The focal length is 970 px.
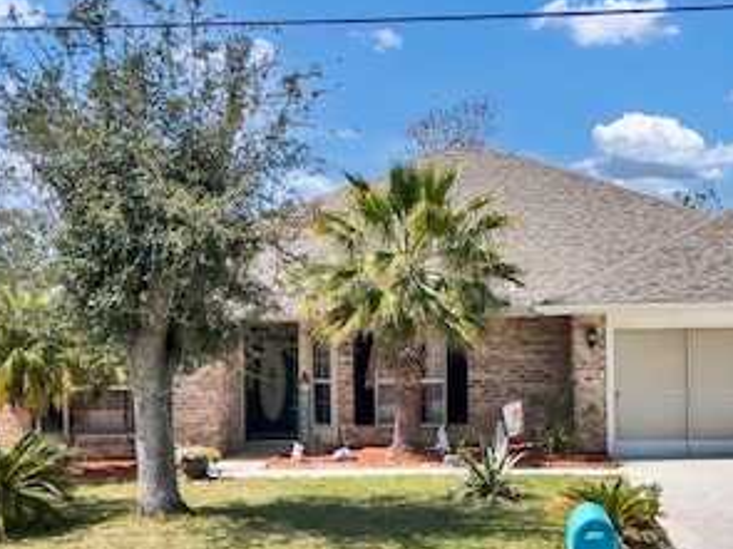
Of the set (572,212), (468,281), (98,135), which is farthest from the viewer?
(572,212)

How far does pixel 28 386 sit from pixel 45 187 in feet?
16.5

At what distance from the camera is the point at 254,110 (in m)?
10.0

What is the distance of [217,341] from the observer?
408 inches

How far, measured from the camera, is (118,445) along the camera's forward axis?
16.0 metres

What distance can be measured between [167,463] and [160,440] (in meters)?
0.26

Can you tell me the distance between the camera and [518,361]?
16.0 meters

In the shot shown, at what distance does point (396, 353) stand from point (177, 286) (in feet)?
19.5

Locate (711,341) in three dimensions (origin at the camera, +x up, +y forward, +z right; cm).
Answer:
(-108, 1514, 560)

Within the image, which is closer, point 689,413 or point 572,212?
point 689,413

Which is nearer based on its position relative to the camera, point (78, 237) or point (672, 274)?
point (78, 237)

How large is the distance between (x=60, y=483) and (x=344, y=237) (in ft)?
19.3

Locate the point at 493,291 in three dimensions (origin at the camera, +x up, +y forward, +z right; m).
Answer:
(-0.28, 15.33, 2.03)

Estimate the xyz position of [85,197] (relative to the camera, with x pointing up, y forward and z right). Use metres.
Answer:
(0.72, 9.72, -2.65)

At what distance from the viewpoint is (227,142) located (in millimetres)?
9972

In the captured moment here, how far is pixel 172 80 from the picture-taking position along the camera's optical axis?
1001 cm

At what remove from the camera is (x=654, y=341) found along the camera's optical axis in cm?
1528

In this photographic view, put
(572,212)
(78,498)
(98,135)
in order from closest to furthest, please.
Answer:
(98,135)
(78,498)
(572,212)

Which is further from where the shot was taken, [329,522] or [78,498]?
[78,498]

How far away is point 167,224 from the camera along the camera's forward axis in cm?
956

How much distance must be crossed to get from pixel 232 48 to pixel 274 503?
16.7 feet

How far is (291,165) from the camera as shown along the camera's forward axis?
1002 cm

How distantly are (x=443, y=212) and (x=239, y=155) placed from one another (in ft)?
17.7
